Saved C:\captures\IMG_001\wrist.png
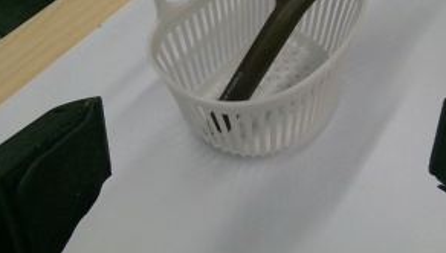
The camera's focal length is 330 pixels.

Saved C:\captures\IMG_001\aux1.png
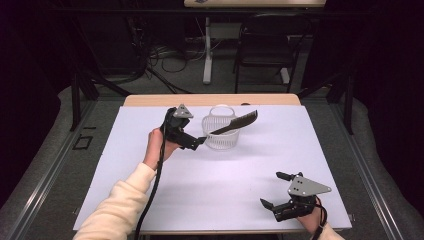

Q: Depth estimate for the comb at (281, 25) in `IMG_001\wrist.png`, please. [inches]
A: 8.2
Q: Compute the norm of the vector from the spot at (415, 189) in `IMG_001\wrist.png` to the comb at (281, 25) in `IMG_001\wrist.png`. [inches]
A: 5.6
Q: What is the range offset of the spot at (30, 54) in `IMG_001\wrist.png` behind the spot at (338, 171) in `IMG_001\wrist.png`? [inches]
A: 4.7
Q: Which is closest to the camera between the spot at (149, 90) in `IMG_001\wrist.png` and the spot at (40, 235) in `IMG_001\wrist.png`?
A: spot at (40, 235) in `IMG_001\wrist.png`
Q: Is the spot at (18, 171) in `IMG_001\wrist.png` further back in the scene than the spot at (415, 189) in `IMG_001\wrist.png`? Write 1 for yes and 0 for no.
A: 0
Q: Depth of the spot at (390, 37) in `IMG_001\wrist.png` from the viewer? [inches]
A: 11.0
